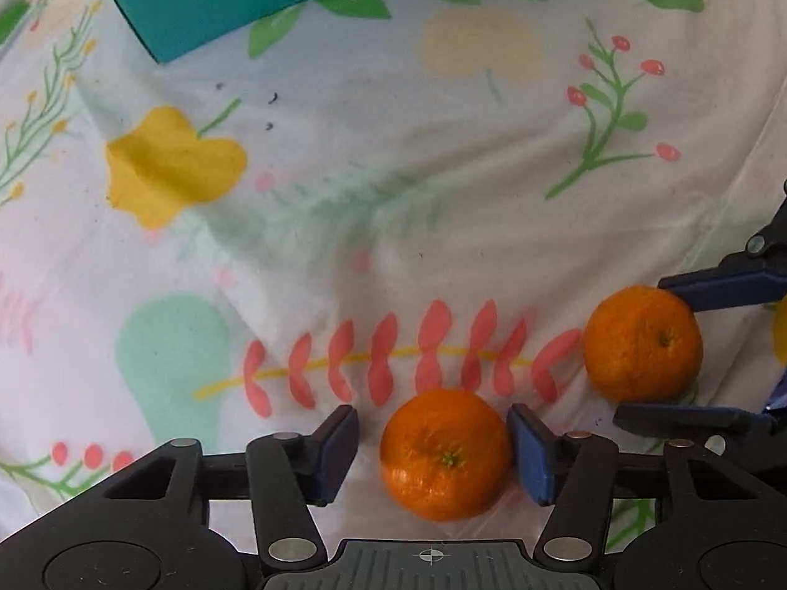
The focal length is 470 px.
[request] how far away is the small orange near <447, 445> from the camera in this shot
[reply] 13.0cm
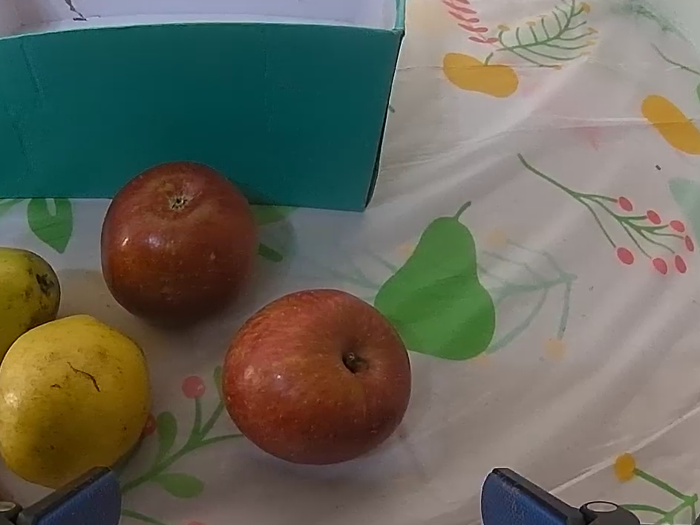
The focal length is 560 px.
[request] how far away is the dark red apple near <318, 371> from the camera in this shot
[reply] 18.2cm
